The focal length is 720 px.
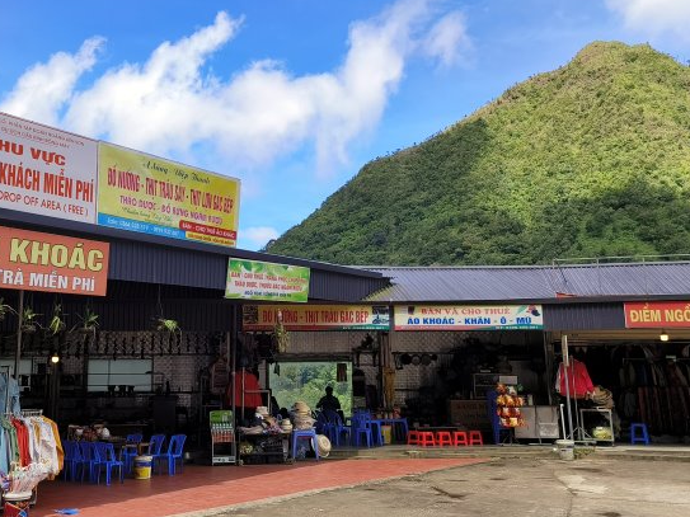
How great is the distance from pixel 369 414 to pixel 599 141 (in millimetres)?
50310

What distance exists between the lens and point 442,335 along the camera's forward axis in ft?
69.4

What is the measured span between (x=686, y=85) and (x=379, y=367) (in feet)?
189

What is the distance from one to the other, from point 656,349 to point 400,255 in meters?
34.2

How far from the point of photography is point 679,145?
58.1 m

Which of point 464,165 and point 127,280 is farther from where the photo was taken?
point 464,165

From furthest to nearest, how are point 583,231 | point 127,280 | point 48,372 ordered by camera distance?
point 583,231 > point 48,372 > point 127,280

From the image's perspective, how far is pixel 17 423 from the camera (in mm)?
9550

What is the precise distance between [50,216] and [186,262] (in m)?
2.72

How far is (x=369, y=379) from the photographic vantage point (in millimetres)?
20622

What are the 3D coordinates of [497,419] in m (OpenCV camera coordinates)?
(3.71, 3.97, 18.42)

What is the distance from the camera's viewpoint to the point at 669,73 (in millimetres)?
68580

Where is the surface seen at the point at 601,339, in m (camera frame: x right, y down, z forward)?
(6.57, 2.08, 19.49)

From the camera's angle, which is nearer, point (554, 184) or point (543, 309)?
point (543, 309)

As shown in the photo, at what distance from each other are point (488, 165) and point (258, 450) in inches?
2096

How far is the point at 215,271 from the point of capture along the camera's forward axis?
519 inches

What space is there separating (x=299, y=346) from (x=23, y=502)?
38.3 ft

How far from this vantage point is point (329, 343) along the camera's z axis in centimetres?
2055

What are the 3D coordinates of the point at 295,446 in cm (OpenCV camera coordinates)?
(-112, 416, 1606)

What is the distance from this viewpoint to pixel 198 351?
19407mm

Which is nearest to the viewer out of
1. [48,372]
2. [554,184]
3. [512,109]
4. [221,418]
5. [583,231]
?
[221,418]

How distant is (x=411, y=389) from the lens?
20805 mm

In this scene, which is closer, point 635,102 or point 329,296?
point 329,296
